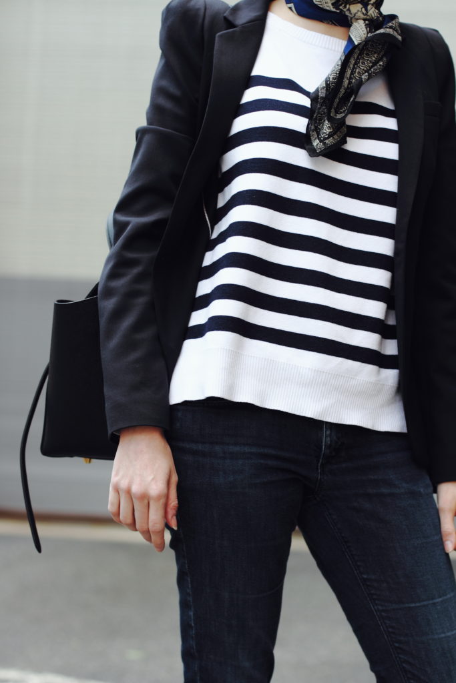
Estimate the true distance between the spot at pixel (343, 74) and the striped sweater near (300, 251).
Around 0.25 meters
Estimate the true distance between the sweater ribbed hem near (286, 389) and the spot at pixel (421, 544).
Around 0.28 meters
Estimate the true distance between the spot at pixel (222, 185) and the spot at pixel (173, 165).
Around 0.07 meters
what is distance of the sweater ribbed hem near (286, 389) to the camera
Around 1.37 meters
